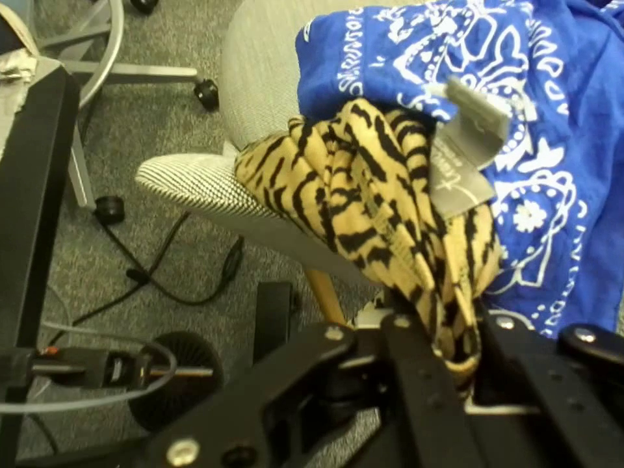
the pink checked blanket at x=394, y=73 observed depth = not in frame
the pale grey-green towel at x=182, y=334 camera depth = not in this picture
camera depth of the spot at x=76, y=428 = 109 centimetres
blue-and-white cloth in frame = YES
